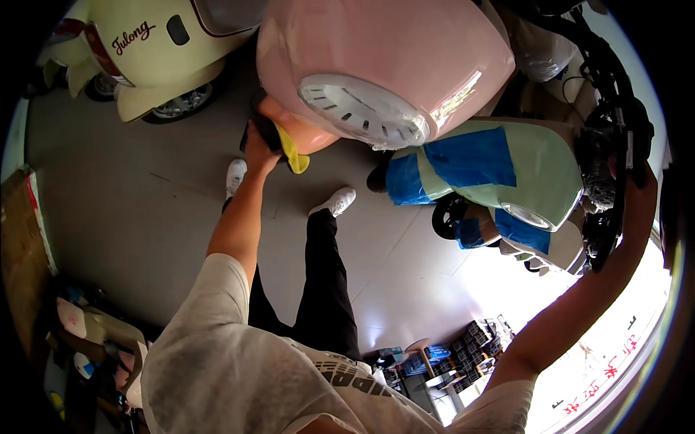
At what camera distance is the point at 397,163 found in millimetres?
761

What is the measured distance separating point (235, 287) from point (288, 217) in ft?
3.334

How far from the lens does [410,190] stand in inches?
29.91

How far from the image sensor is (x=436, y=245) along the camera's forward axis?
161.8 centimetres

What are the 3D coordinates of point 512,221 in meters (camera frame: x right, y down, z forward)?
(0.712, 0.009, 0.709)

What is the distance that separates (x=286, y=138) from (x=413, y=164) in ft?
1.416

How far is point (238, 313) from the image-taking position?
26.2 centimetres

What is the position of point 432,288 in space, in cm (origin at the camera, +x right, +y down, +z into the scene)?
(94.1, 69.3, 202.4)

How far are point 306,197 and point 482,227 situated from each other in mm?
1005

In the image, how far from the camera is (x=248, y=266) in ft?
1.179

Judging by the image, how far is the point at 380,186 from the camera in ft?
3.165

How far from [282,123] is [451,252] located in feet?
5.760

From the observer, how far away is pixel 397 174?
0.771 metres

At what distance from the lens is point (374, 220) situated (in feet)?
4.408

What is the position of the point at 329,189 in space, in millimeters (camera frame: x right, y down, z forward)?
(-48, -162, 1204)

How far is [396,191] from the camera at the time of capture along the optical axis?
792 mm

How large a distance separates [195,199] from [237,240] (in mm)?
1044
